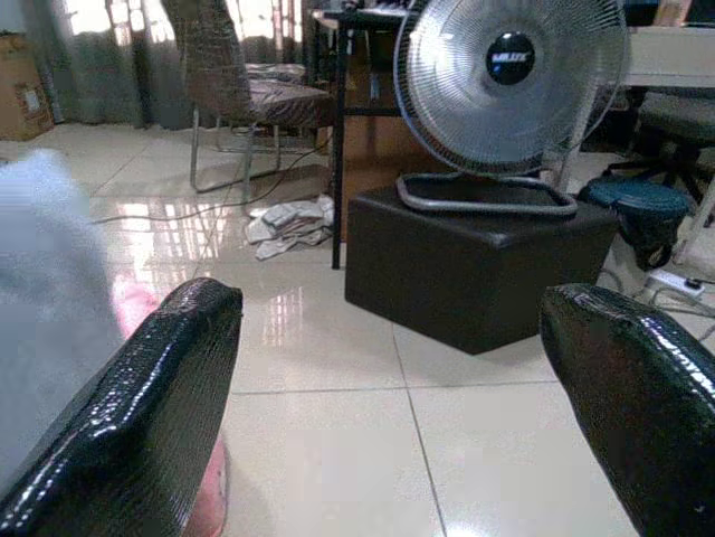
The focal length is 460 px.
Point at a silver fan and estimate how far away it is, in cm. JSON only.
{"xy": [499, 78], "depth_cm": 90.5}
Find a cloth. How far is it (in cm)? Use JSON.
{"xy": [284, 226], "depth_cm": 146.0}
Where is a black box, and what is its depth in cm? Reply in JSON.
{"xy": [503, 267], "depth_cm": 94.1}
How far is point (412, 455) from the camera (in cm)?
84.1
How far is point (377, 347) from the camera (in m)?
1.08
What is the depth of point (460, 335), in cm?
105.3
